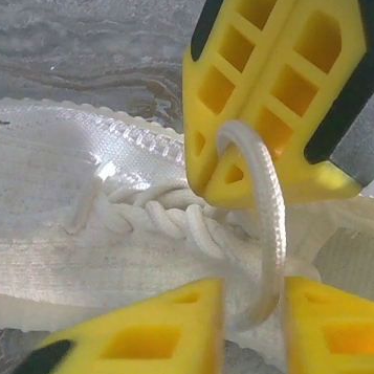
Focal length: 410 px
- Do you know how far the fingertips are from the white knit shoe at (12, 189)? Answer in a sentence.
- The gap between the jaw tips and the white knit shoe at (12, 189) is about 0.111 meters.
